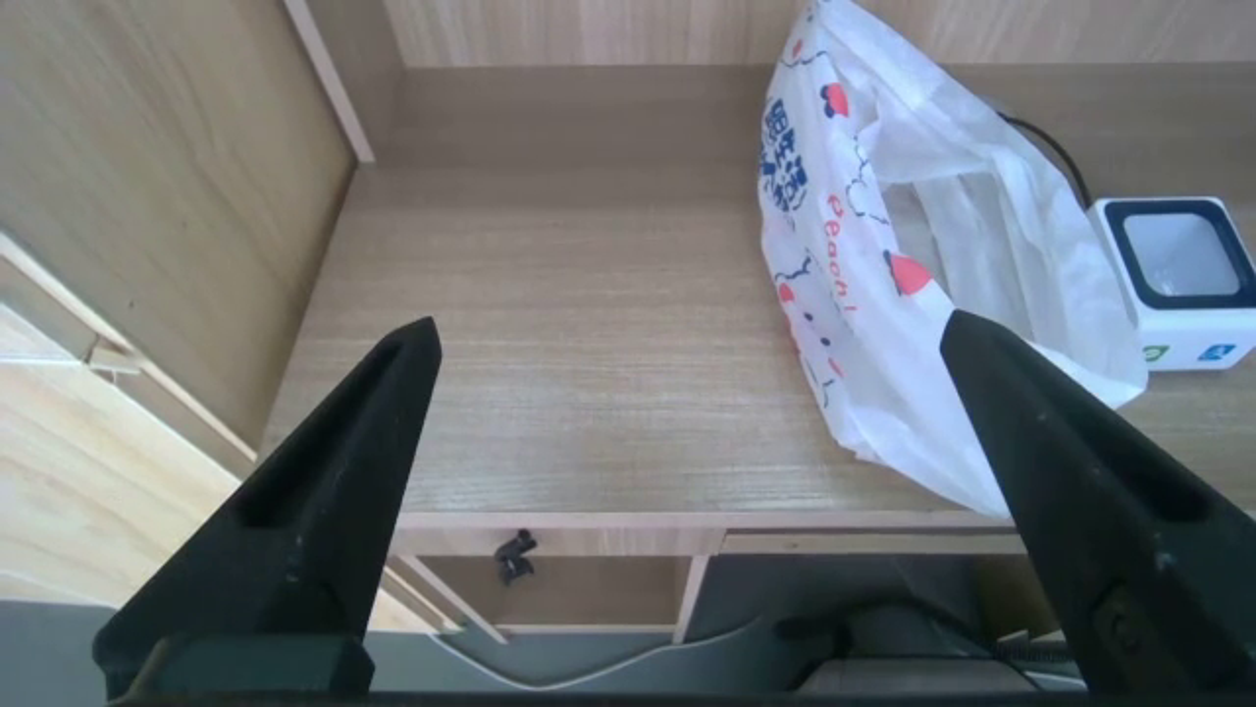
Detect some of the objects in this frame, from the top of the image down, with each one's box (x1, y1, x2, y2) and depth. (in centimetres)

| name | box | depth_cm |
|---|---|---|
| white plastic bag | [759, 0, 1146, 517] | 53.2 |
| small black object | [942, 310, 1256, 693] | 7.4 |
| small black object | [92, 318, 442, 701] | 7.2 |
| small black object | [495, 530, 538, 587] | 45.5 |

